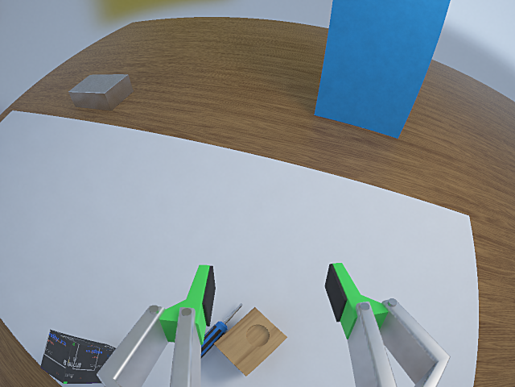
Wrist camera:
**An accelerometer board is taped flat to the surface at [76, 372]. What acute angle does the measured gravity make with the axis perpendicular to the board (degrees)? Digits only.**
90

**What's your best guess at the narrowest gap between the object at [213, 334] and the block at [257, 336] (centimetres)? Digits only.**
0.6

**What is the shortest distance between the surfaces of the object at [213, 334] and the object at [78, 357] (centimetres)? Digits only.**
10.0

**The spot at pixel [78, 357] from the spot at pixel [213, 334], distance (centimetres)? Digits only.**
17.9

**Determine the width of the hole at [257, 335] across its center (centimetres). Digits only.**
2.8

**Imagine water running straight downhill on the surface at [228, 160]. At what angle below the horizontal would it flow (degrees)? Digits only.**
0

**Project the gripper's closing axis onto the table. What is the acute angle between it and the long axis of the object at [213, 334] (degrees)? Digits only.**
51

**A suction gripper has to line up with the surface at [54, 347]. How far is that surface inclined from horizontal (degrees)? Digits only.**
0

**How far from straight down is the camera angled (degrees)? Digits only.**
37

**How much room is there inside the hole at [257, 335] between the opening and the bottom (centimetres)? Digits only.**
0.4

